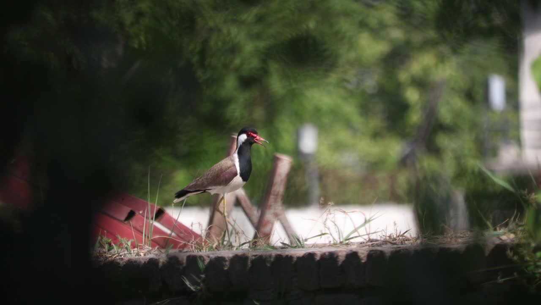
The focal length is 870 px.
Prompt: does the leaning wooden stake at x=275, y=200 sit further than 4 m away from the lens
Response: no

Prompt: does the red-wattled lapwing sit further than 2 m away from the lens
Response: yes

Prompt: does point x=6, y=216 sit further than 3 m away from the lens
Response: no

Prompt: does point x=430, y=256 sit further than 0.6 m away from the lens
Response: yes

